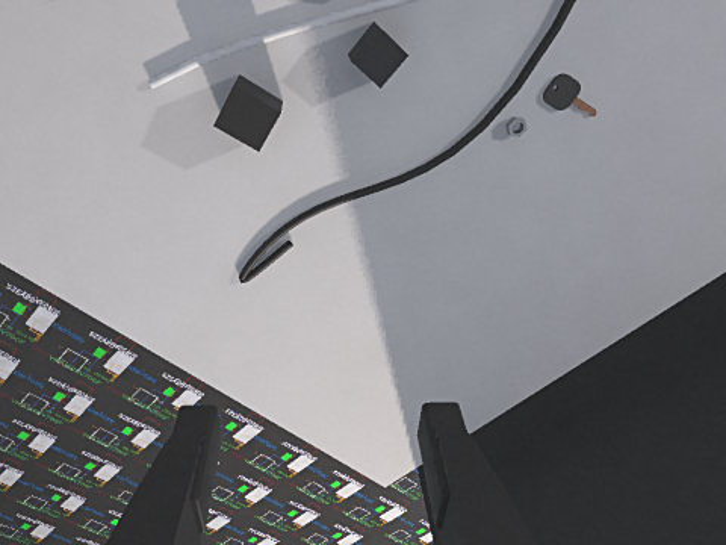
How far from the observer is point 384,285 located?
45.4 cm

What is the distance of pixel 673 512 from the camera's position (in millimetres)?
486

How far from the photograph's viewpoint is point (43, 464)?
181.6 centimetres

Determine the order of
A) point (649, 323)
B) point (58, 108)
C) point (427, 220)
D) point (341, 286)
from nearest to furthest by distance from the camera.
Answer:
point (58, 108), point (427, 220), point (341, 286), point (649, 323)

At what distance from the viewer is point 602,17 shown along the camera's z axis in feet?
1.153

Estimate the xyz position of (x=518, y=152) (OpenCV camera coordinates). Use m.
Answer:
(0.120, -0.094, 0.398)

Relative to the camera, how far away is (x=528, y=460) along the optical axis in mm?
618

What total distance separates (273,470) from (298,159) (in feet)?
5.978

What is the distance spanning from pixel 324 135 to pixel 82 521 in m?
2.337

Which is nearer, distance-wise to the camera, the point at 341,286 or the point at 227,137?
the point at 227,137

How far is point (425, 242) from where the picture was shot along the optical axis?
0.434m

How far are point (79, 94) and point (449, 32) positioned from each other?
264 millimetres

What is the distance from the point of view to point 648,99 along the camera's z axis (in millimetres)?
386

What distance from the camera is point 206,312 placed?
451 mm

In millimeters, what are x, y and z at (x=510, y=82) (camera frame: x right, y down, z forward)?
(106, -138, 368)

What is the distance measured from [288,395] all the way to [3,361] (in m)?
1.501

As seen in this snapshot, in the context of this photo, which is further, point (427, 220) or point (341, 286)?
point (341, 286)
